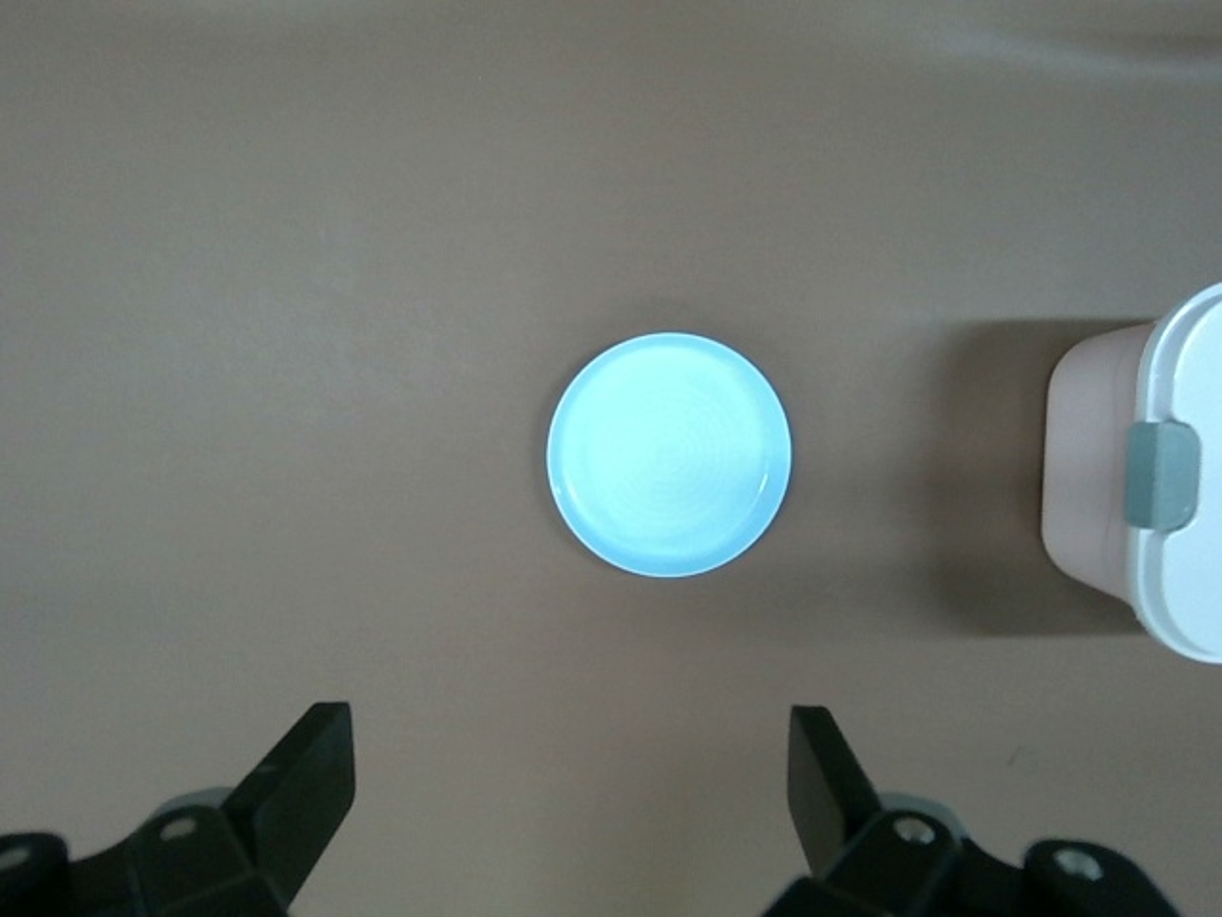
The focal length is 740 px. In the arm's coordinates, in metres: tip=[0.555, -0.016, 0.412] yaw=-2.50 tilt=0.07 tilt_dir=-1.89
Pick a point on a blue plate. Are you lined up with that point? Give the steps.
Blue plate: at (669, 440)
Spot straight below the gripper: (574, 523)
Gap right in the image ≈ 0.075 m
Gap up in the image ≈ 0.062 m
Image right, in the arm's axes = (cos(yaw), sin(yaw)) = (cos(-2.50), sin(-2.50)) = (-0.801, -0.598)
Image up, in the arm's axes = (-sin(yaw), cos(yaw)) = (0.598, -0.801)
Move = gap right · image right + gap up · image up = 0.075 · (-0.801, -0.598) + 0.062 · (0.598, -0.801) = (-0.023, -0.095) m
Goal = tip + move = (0.555, -0.016) + (-0.023, -0.095) = (0.532, -0.111) m
Distance to move = √((-0.023)² + (-0.095)²) = 0.098 m
Lined up (within 0.02 m)? 0.098 ≥ 0.02, so no
